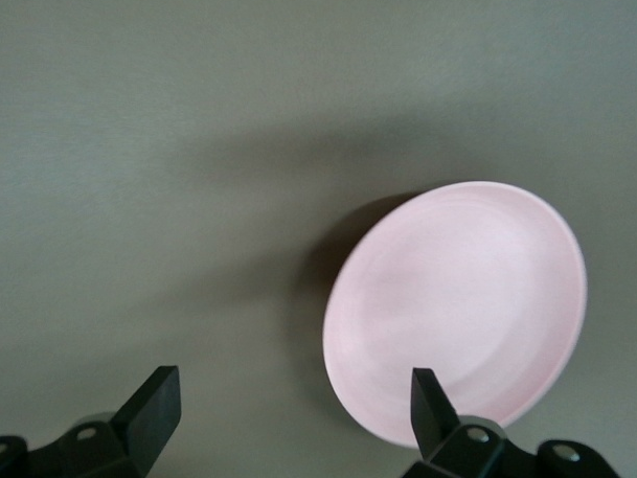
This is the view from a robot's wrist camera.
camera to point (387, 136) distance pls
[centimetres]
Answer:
Looks like 27.5 cm.
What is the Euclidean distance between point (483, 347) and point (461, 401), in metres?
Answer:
Approximately 0.045 m.
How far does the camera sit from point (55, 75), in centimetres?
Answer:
22.9 cm, roughly.
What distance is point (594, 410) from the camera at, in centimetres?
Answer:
The depth is 36.3 cm.
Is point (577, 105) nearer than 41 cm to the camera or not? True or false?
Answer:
true
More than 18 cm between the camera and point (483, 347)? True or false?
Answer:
true
